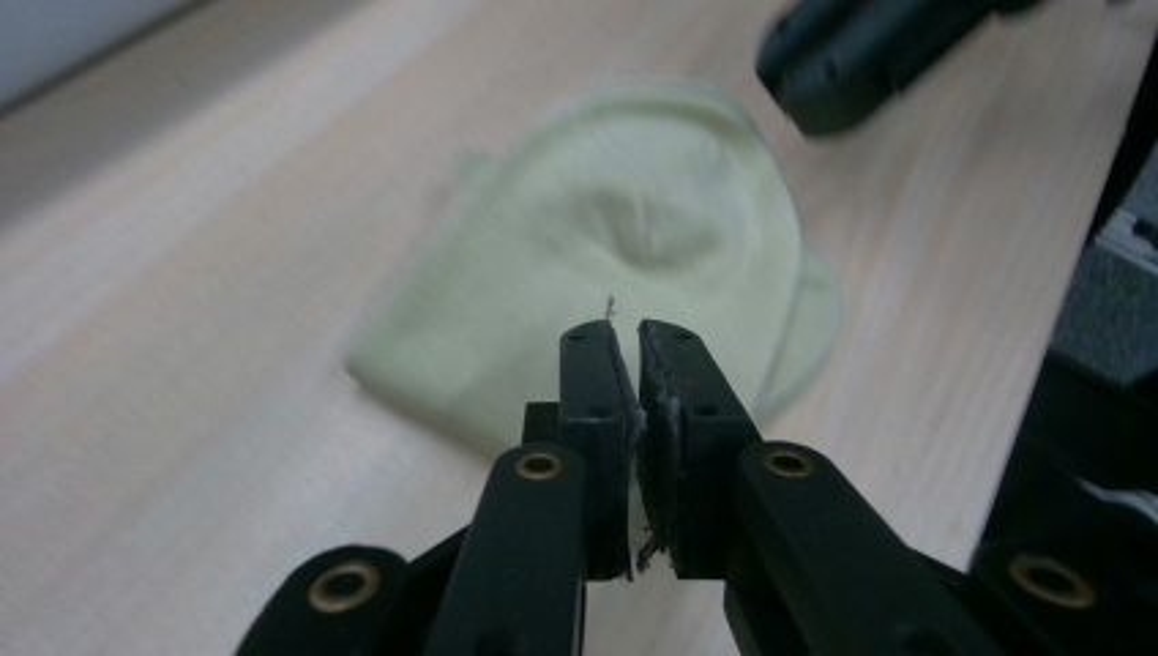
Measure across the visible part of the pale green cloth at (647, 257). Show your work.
Real span ≈ 9.4 cm
Edge pixels: (391, 291), (800, 238)
Span in the image = √((800 − 391)² + (291 − 238)²) = 412 px
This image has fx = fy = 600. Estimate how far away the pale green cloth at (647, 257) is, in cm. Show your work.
Distance = focal length × real span / span in the image = 600 × 9.4 / 412 = 13.7 cm
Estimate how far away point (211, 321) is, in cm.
13.4
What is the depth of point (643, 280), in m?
0.129
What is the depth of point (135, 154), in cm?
15.1
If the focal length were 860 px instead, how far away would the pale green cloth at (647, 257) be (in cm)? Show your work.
Distance = focal length × real span / span in the image = 860 × 9.4 / 412 = 19.6 cm
